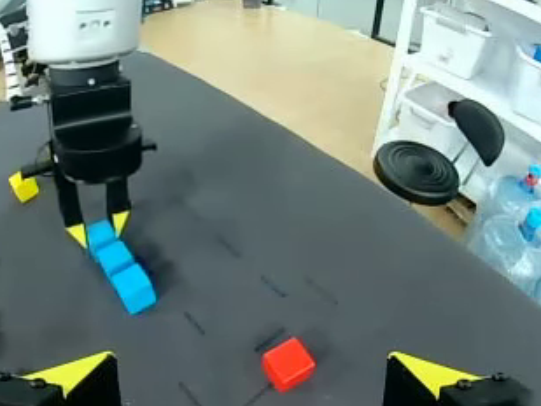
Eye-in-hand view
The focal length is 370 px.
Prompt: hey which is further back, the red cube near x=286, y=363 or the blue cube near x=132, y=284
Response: My answer is the blue cube.

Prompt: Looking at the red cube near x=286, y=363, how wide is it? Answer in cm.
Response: Approximately 4 centimetres.

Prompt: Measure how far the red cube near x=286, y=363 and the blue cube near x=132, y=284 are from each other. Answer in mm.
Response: Best guess: 156 millimetres.

